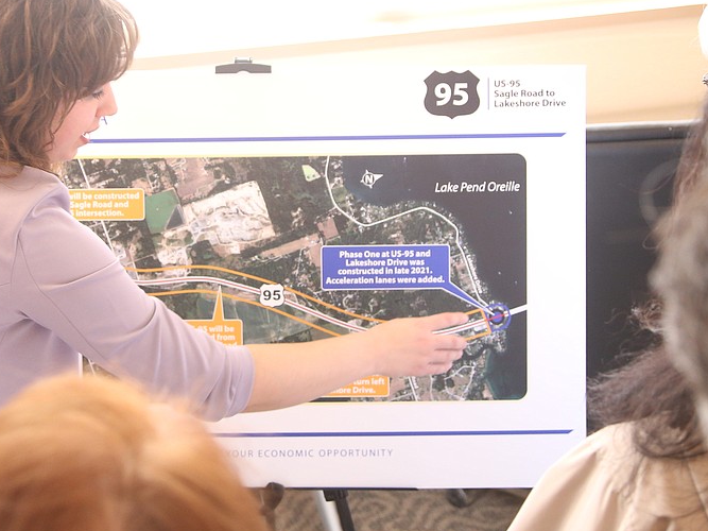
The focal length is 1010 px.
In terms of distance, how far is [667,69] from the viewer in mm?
2898

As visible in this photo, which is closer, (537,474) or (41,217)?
(41,217)

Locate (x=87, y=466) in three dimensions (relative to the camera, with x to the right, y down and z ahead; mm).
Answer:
(-146, 110, 545)

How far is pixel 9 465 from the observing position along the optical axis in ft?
1.76

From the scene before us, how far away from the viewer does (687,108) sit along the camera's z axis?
2921 millimetres

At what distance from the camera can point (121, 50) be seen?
5.21 feet

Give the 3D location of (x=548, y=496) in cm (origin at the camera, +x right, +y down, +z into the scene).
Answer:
(22, 26, 118)

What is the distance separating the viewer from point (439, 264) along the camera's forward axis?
206 centimetres

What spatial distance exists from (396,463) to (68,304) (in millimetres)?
865

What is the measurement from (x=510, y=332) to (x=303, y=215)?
1.59 ft

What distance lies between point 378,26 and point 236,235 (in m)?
1.22

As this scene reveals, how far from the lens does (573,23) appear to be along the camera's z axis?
114 inches

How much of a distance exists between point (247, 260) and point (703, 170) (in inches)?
41.0

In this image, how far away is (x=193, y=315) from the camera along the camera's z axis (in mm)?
2027

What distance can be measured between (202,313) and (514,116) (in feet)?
2.45

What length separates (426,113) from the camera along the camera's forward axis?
205 centimetres

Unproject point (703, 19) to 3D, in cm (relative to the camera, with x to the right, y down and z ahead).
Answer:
(51, -36, 152)

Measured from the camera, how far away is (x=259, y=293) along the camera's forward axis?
2.04m

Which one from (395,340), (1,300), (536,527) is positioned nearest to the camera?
(536,527)

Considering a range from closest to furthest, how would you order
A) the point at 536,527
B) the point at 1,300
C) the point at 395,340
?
the point at 536,527 < the point at 1,300 < the point at 395,340

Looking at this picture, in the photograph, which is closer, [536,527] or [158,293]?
[536,527]

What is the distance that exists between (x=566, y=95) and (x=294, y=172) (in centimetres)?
57

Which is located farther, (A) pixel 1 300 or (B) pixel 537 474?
(B) pixel 537 474
